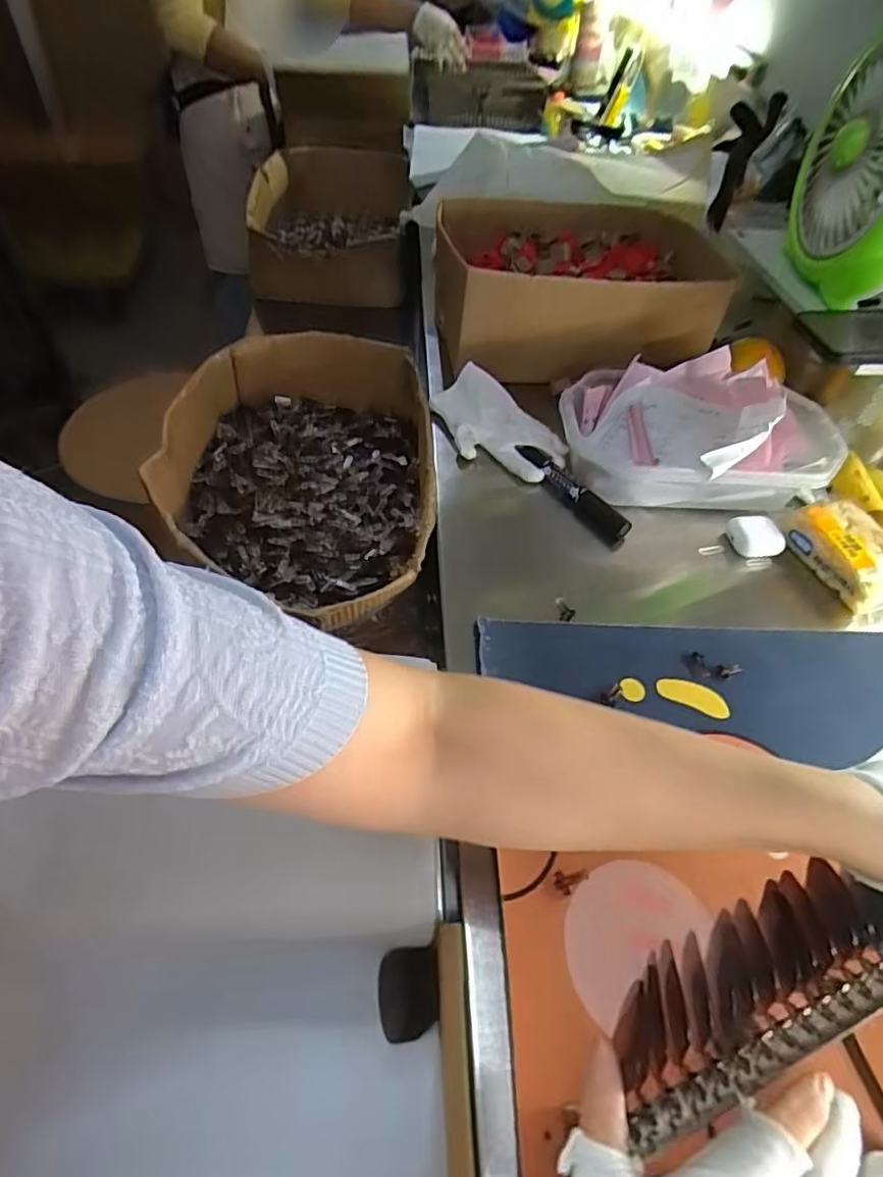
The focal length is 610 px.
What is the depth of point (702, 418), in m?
0.578
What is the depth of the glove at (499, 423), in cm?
65.6
